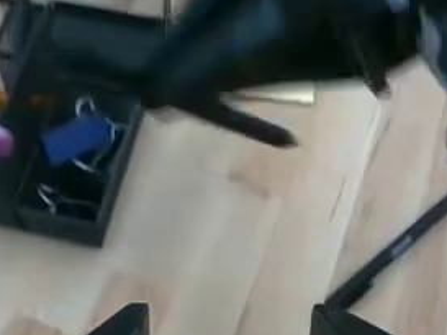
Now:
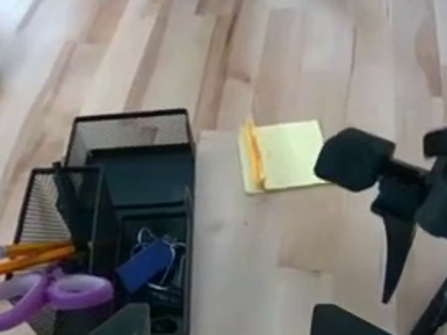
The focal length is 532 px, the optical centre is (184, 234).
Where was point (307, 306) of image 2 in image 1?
[248, 227]
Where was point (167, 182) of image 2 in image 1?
[124, 55]
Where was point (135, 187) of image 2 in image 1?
[92, 53]
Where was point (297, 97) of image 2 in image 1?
hidden
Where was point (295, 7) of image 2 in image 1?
out of view
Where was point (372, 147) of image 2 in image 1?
moved
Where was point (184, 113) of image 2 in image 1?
out of view
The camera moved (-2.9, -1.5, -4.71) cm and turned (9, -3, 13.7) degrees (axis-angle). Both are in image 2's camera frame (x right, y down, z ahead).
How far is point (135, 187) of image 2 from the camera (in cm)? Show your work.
Same point in image 1: (92, 53)
Lens distortion: small
Corrected for the turn = (92, 53) rotated by (-9, 3, -13.7) degrees = (94, 165)
Shift in x = 94 - 135 = -41 px
Pixels from centre = 94 - 184 = -90 px
Depth = (focal length * move right - pixels from centre * move ahead) / shift = (532 * (-2.9) - (-90) * (-4.71)) / (-41) = (-1542.8 - 423.9) / (-41) = -1966.7 / (-41) = 48.0 cm
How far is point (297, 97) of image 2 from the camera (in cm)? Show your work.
Same point in image 1: hidden, so can't triangulate
Depth: about 53.1 cm
